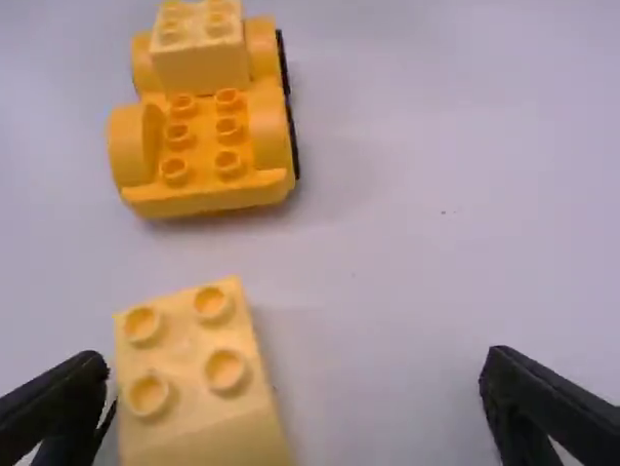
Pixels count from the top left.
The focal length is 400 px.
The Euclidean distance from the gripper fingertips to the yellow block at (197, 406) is 2.4 centimeters.
